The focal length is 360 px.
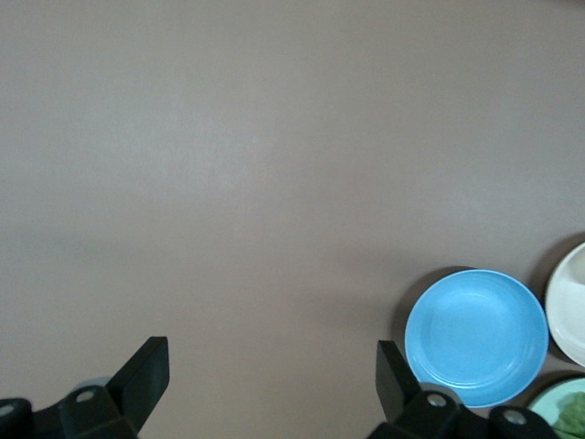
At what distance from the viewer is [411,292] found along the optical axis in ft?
1.671

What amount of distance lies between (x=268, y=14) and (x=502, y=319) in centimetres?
54.2

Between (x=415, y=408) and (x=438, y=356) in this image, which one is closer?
(x=415, y=408)

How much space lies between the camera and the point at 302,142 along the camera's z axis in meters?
0.497

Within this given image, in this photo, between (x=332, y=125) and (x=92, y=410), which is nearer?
(x=92, y=410)

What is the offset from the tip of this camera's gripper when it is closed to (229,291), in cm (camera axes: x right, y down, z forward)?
(-8.4, 3.6, 34.9)

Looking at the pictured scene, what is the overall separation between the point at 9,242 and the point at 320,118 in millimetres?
486

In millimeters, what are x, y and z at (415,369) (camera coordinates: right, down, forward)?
(170, 206, 498)

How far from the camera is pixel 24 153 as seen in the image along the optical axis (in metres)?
0.505

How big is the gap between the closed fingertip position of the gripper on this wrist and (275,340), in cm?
37.0

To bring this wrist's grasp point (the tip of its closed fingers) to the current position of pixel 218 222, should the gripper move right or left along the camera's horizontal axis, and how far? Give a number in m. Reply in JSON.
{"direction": "left", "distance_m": 0.100}

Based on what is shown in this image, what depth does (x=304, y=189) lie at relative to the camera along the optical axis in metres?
0.502

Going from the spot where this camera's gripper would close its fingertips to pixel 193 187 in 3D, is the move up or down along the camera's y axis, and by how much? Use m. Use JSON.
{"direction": "up", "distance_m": 0.114}

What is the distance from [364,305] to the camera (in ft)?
1.679

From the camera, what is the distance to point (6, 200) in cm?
51.0

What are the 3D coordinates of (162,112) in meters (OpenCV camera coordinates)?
(-0.188, -0.156, 0.498)

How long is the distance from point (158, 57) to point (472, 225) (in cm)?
50.2

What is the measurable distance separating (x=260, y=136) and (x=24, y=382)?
50.9 cm

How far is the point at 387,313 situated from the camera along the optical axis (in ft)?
1.679

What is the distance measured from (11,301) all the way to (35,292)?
39mm

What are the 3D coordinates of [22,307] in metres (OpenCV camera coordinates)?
(-0.405, 0.125, 0.520)

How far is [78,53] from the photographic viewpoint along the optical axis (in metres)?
0.495

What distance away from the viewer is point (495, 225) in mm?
501

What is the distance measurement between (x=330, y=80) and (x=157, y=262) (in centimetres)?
35.7

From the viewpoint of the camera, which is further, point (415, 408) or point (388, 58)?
point (388, 58)
